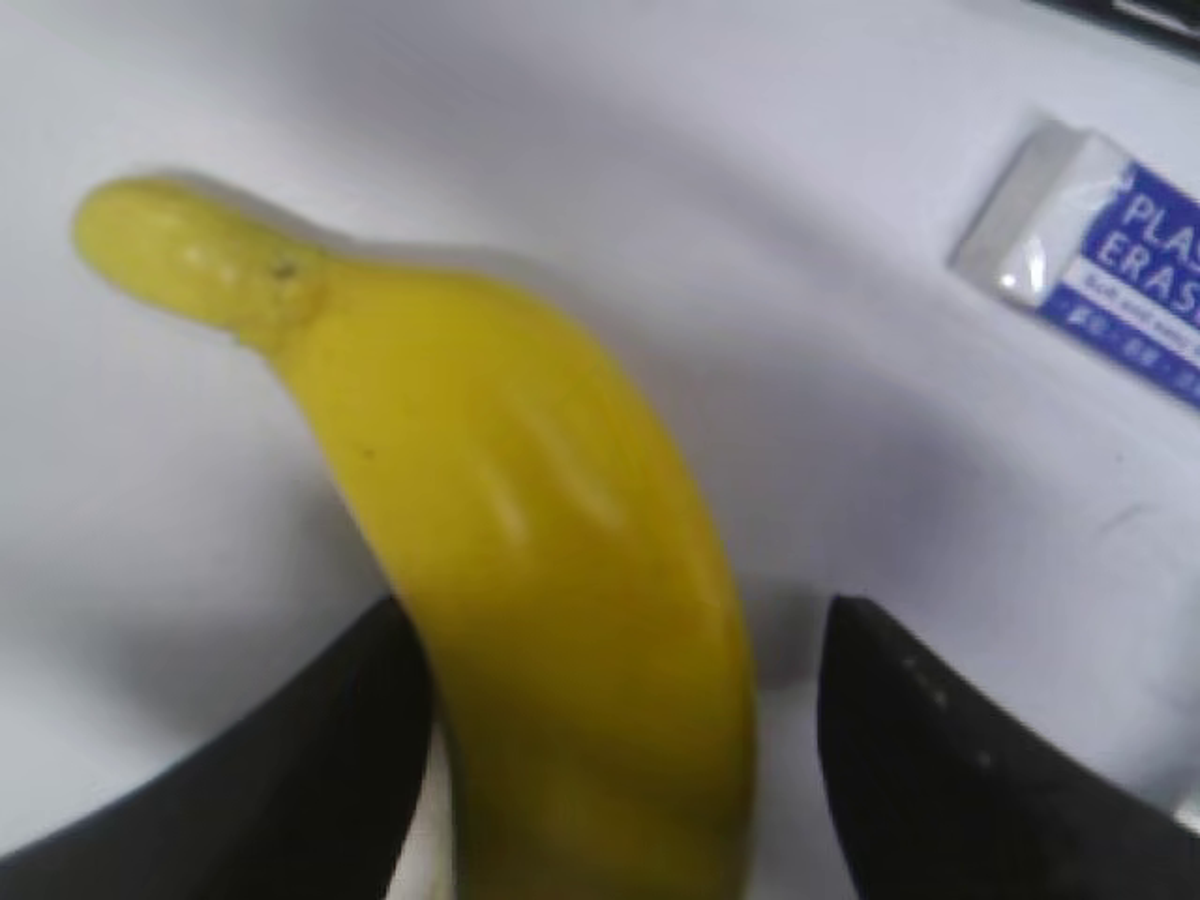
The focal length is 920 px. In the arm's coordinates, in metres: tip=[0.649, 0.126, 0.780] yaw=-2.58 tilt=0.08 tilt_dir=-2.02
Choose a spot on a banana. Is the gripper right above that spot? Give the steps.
Banana: pixel (524, 563)
Spot straight below the gripper: (616, 660)
Gap right in the picture ≈ -0.011 m
Gap up in the picture ≈ 0.021 m
Picture right, in the arm's axes = (cos(yaw), sin(yaw)) = (cos(-2.58), sin(-2.58)) = (-0.846, -0.533)
Picture up, in the arm's axes = (-sin(yaw), cos(yaw)) = (0.533, -0.846)
Move = gap right × picture right + gap up × picture up = -0.011 × (-0.846, -0.533) + 0.021 × (0.533, -0.846) = (0.020, -0.012) m
Goal = tip + move = (0.649, 0.126) + (0.020, -0.012) = (0.669, 0.114) m
Length of the move = √(0.020² + (-0.012)²) = 0.023 m
Lined up (within 0.02 m)? 0.023 ≥ 0.02, so no
